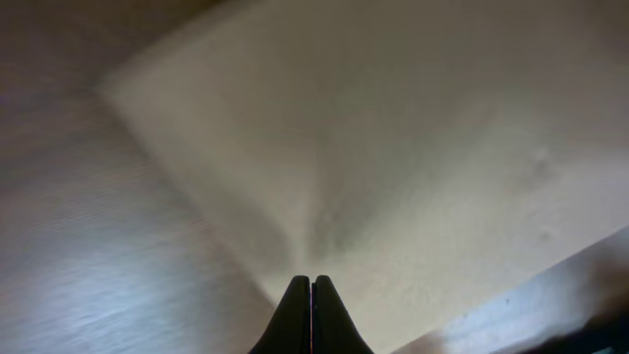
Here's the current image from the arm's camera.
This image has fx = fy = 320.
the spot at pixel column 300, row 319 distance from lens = 69 mm
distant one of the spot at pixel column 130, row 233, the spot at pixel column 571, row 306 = The spot at pixel column 571, row 306
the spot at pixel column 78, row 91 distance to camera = 163 mm
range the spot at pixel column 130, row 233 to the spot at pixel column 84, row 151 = 56 mm
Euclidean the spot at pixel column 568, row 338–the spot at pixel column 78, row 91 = 469 mm
